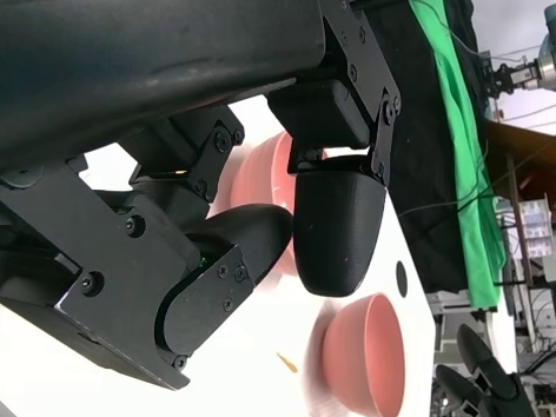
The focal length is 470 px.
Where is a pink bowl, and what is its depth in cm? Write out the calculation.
Pixel: (363, 344)
Edge pixels: (363, 298), (363, 414)
Apparent span = 414 - 298 = 116 px
Actual span ≈ 10.0 cm
Distance = focal length · actual span / apparent span = 470 · 10.0 / 116 = 40.5 cm
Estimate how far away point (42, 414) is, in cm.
19.9
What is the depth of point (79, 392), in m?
0.216
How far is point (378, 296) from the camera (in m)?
0.464
